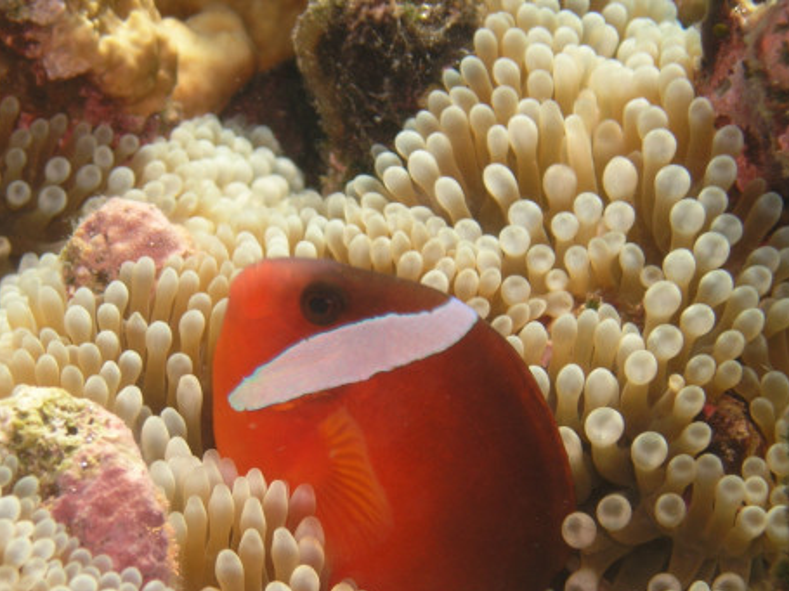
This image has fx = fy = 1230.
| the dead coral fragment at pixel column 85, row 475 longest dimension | 39 mm |
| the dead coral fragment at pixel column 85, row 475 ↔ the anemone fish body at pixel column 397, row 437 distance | 55 mm |
